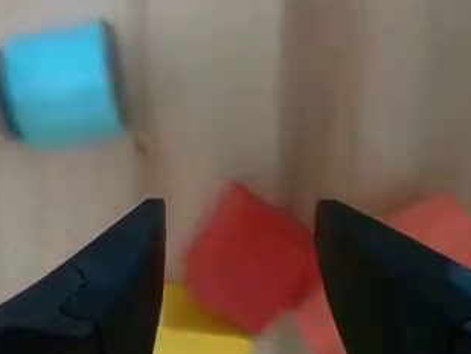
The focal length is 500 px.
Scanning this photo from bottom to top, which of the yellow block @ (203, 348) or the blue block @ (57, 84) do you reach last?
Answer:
the blue block
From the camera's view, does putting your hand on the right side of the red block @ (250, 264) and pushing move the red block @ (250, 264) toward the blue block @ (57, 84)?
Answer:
yes
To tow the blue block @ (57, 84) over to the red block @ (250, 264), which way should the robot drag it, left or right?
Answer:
right
